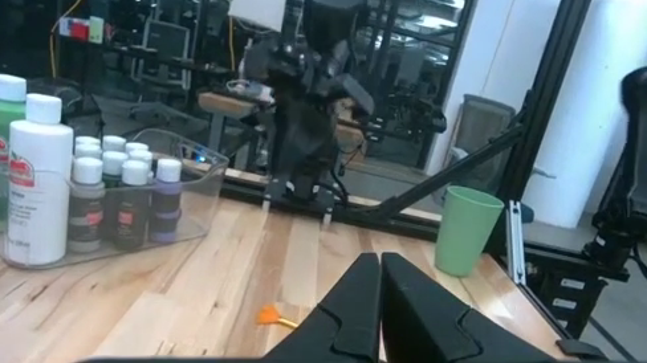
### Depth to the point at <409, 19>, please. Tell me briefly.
Around 13 feet.

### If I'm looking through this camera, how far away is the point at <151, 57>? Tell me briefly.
13 feet from the camera.

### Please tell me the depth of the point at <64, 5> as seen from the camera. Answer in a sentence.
It's roughly 13 feet from the lens.

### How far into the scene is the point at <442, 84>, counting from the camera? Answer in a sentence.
It's about 13 feet away.

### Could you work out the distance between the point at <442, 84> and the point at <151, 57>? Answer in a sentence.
They're about 9 feet apart.

